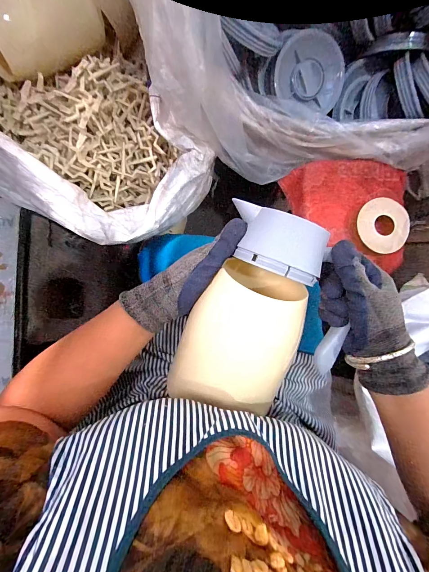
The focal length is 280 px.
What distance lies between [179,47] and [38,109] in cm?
29.5

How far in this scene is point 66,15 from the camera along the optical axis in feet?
1.49

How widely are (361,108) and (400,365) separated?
0.51m

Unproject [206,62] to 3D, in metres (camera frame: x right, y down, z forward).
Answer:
(-0.012, -0.329, 0.406)

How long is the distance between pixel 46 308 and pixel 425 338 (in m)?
0.82

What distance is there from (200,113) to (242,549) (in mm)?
518

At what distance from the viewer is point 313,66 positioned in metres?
0.51

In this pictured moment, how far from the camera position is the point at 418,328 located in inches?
19.96

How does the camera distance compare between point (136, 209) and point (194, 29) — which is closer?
point (194, 29)

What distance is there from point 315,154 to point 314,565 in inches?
22.42

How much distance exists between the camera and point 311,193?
515mm

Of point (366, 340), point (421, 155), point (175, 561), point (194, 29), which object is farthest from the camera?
point (421, 155)

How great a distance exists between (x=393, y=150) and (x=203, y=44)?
14.67 inches

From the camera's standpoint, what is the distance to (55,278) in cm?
69.7

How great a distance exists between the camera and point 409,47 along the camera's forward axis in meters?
0.50

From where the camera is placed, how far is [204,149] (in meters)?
0.48

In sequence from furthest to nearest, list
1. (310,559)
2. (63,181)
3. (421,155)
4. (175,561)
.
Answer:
(421,155) → (63,181) → (310,559) → (175,561)

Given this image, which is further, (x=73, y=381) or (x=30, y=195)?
(x=30, y=195)

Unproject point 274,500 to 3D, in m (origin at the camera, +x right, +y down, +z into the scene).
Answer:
(0.048, 0.173, 0.222)

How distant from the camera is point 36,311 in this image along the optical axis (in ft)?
2.22

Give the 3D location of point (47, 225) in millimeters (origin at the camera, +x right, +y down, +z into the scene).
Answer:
(-425, -154, 700)

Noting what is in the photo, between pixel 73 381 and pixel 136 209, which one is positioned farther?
pixel 136 209

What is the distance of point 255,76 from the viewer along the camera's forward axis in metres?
0.51
